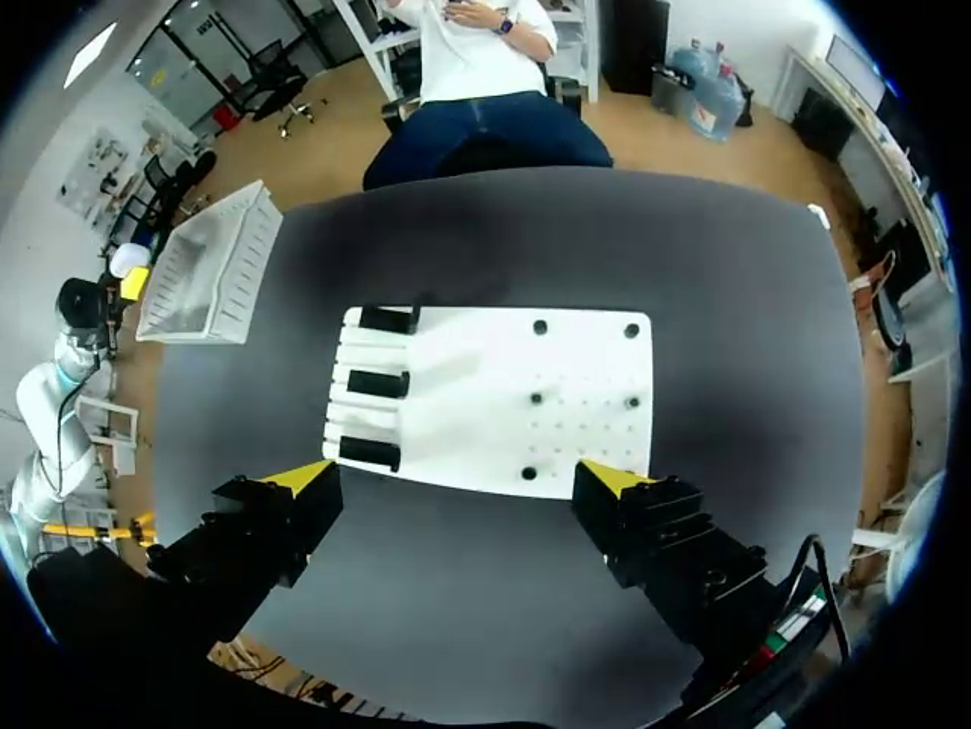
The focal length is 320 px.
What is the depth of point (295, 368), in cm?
33.4
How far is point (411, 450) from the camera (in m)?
0.271
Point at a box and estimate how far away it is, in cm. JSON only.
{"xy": [214, 266], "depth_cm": 45.0}
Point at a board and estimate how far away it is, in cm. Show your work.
Pixel: (486, 395)
Edge pixels: (485, 491), (492, 307)
Span in pixels = √((492 − 485)² + (491 − 307)²) = 184 px
True span ≈ 16.0 cm
Distance from the camera = focal length × true span ÷ span in pixels = 320 × 16.0 ÷ 184 = 27.8 cm
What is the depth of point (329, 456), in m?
0.288
